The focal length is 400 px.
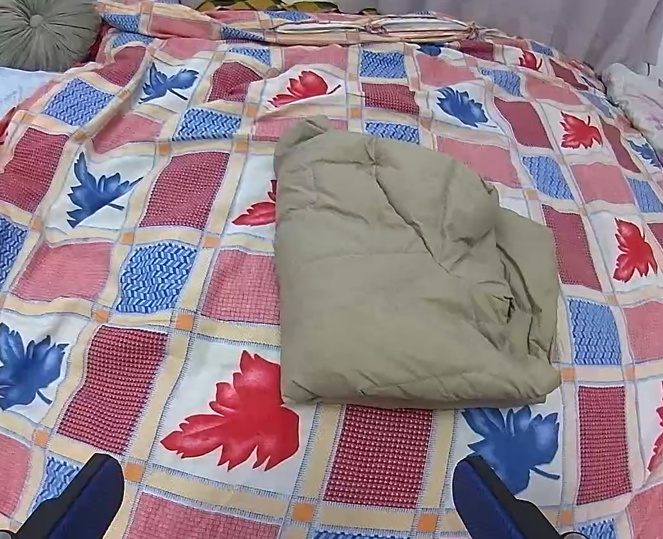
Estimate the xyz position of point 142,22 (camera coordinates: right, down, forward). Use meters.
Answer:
(-0.385, -0.575, 0.689)

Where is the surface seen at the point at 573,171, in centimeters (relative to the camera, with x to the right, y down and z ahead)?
(46.5, -20.9, 65.1)

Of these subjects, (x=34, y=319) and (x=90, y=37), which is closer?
(x=34, y=319)

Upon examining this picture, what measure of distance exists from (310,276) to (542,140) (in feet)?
1.992

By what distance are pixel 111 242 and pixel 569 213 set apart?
0.706m

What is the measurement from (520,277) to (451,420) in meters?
0.169

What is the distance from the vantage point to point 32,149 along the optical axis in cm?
46.4

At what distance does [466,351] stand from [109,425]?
13.92 inches

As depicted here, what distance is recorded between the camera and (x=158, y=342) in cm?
38.7

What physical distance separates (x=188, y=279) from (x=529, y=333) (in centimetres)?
37.6

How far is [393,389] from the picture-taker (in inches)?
12.24

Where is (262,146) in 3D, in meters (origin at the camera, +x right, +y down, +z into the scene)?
(-0.097, -0.185, 0.569)

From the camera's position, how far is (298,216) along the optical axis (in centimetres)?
40.2

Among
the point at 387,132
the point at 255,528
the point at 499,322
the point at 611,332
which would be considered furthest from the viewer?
the point at 387,132

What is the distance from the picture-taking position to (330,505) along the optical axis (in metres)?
0.319

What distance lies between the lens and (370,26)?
30.29 inches

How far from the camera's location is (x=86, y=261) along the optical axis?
446 millimetres

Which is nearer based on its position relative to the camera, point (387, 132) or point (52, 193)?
point (52, 193)

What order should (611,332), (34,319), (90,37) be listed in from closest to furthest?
(34,319)
(611,332)
(90,37)

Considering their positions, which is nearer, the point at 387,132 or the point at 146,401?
the point at 146,401

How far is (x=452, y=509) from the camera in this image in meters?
0.325

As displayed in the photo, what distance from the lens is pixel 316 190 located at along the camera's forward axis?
40.8cm

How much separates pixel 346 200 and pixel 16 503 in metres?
0.486
